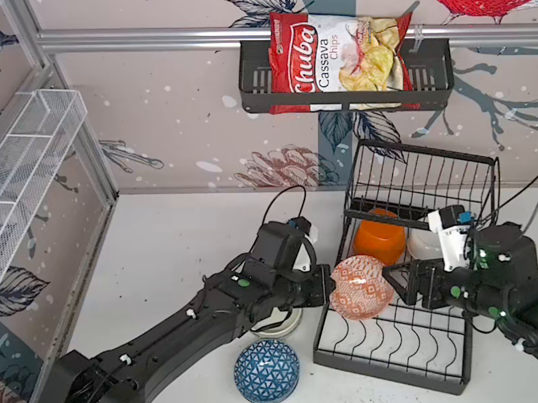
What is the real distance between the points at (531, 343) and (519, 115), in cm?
73.7
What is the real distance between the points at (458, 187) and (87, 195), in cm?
88.7
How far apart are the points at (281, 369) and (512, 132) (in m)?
0.775
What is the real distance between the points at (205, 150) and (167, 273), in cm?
32.0
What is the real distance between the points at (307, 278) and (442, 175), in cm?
37.4
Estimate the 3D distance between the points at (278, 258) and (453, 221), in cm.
25.1
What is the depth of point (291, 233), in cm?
68.3
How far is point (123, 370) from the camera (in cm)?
47.1
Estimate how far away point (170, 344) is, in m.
0.513
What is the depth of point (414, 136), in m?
1.170
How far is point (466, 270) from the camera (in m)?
0.676
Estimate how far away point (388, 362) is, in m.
0.911
